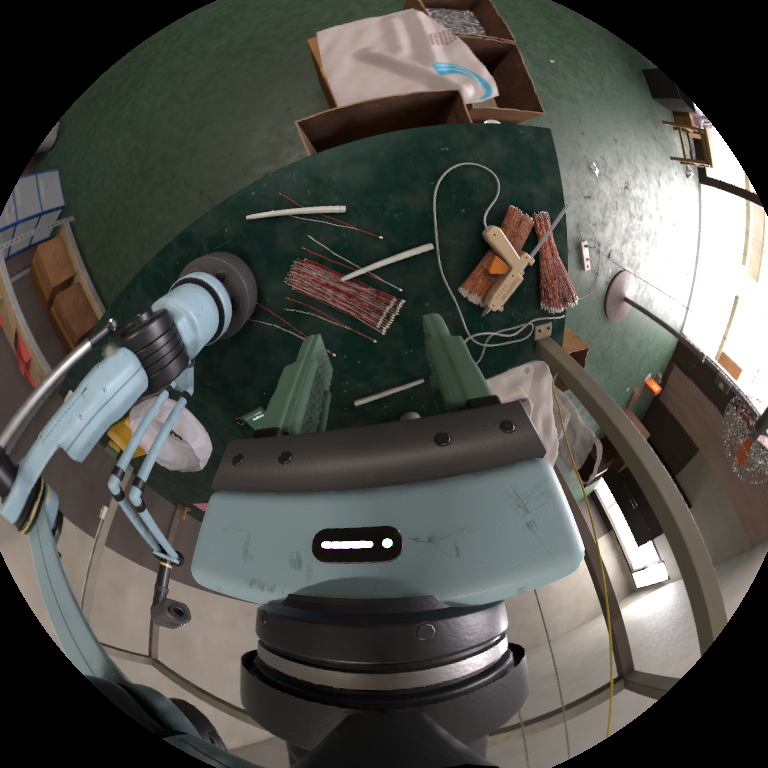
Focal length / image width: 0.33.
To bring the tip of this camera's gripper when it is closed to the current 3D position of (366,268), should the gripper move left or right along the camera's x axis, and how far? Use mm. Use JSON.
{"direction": "left", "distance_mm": 23}

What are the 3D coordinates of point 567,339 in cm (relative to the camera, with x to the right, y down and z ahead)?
(79.4, -19.3, 88.1)

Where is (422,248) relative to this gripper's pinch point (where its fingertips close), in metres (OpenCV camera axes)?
(0.070, -0.201, 0.224)

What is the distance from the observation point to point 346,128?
0.468 meters

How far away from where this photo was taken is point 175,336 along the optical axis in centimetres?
22.5

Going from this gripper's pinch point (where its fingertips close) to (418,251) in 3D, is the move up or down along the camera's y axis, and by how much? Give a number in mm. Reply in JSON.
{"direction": "up", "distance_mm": 196}

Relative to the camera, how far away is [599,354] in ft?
5.129

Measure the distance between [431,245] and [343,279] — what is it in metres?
0.159

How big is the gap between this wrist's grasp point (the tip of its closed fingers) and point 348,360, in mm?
366

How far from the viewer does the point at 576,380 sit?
400mm

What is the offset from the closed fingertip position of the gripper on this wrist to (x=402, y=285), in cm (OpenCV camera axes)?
(3.9, -15.1, 27.3)

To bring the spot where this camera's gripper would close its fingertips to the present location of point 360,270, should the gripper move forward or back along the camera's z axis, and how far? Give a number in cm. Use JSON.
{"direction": "forward", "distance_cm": 23.9}

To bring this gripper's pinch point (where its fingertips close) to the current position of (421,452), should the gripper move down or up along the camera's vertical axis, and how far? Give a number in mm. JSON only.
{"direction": "down", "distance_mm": 41}

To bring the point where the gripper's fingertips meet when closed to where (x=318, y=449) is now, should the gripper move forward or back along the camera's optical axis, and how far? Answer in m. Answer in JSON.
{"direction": "back", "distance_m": 0.086}

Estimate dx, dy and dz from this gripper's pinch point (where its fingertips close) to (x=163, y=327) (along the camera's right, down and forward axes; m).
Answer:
(-0.242, -0.039, 0.051)

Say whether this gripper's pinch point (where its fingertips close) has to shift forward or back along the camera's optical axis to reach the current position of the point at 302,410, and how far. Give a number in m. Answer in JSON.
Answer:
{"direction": "back", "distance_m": 0.054}

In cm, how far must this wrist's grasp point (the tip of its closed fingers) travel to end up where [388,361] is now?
37.2

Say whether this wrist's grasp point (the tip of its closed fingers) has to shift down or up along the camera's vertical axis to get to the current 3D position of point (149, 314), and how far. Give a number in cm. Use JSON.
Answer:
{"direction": "up", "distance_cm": 5.5}
